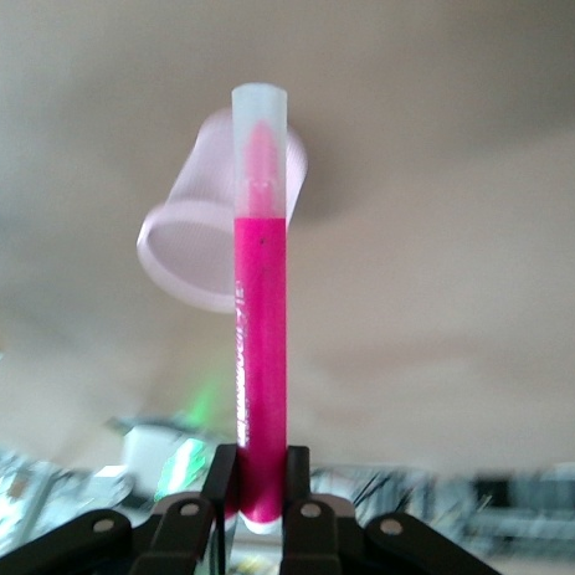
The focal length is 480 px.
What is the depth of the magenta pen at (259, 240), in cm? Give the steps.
Physical size ~ 13.1 cm
Edge pixels: (259, 83), (259, 532)
Size in pixels = 532 - 83 = 449 px
Depth = focal length * physical size / size in pixels = 480 * 13.1 / 449 = 14.0 cm
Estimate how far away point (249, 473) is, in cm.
14.4
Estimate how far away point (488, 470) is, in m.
0.730
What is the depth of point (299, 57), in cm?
27.7
